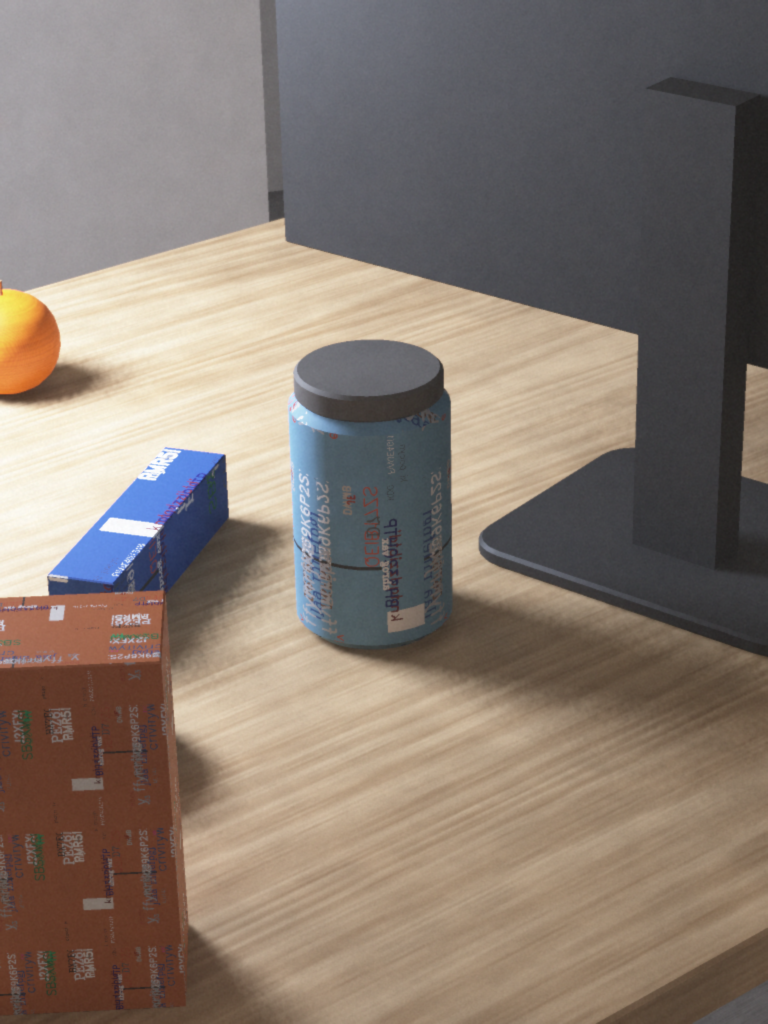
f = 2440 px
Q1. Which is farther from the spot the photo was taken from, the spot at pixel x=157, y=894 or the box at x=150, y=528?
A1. the box at x=150, y=528

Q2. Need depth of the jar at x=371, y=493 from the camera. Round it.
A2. about 4 feet

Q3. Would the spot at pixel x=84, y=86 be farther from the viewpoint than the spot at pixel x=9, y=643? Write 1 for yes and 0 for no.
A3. 1

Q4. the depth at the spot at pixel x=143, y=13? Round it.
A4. about 10 feet

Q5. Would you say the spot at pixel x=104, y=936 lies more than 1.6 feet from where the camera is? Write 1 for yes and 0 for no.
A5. 1

